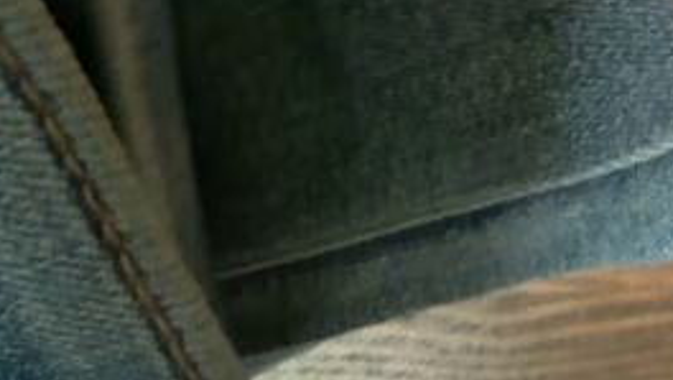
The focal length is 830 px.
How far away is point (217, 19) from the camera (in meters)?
0.119

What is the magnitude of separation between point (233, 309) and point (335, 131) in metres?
0.033

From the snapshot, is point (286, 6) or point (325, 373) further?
point (325, 373)

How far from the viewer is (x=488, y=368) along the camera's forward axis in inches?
5.44

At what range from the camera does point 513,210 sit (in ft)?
0.423

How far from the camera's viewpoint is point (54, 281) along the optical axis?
126 mm

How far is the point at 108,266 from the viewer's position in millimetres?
123

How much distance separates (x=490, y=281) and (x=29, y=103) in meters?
0.075

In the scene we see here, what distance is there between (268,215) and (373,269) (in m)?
0.019

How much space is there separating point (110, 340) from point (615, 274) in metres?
0.079

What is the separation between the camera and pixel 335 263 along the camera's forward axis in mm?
129

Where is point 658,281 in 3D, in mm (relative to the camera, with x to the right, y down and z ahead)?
(50, 15, 133)

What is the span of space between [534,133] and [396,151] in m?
0.020

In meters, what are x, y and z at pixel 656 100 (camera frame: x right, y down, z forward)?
(0.046, -0.013, 0.124)

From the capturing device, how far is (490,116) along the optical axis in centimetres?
12.4

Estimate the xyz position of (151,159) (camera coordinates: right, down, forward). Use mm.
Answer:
(-28, -4, 124)

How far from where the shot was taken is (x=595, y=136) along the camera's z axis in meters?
0.125

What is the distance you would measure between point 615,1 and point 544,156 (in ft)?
0.077

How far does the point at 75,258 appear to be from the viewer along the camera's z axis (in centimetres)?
12.4
